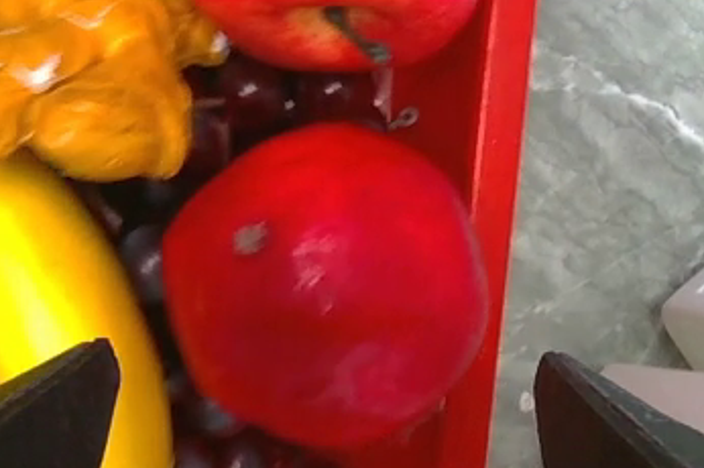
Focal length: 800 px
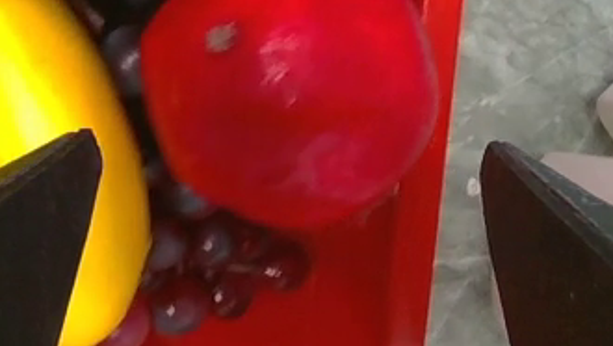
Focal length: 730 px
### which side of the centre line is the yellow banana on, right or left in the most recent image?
left

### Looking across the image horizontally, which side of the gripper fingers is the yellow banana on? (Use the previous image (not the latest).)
left

